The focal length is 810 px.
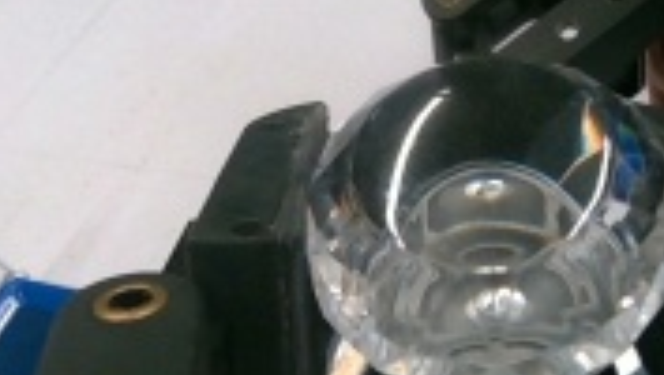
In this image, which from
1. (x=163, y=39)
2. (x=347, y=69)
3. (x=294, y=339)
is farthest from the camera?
(x=163, y=39)

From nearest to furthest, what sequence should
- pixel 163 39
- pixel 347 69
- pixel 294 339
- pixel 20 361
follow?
pixel 294 339 → pixel 20 361 → pixel 347 69 → pixel 163 39

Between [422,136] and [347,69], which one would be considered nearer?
[422,136]

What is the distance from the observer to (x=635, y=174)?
0.09m

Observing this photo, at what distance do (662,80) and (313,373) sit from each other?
0.432 ft

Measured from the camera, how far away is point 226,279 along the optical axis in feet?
0.27

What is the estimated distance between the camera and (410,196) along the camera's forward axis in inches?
3.66

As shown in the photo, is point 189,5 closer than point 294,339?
No

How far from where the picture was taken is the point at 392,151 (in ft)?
0.31

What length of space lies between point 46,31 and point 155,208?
141 millimetres

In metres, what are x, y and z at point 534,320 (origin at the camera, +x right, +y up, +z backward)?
(0.021, -0.013, -0.080)

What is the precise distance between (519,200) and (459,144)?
0.42 inches

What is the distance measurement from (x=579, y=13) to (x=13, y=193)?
0.804 feet

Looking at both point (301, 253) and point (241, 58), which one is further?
point (241, 58)

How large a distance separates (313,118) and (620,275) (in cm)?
4.8

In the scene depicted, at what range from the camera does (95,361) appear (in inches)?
2.80

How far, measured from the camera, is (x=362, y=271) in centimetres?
8.6

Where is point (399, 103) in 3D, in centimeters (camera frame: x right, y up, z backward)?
(0.8, 1.0, -9.8)

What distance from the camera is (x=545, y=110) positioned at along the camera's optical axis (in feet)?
0.31

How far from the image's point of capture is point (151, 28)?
15.12 inches

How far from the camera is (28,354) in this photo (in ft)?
0.81

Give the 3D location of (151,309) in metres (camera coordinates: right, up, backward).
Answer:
(-0.017, -0.012, -0.078)

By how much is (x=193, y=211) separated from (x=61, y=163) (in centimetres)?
6.6
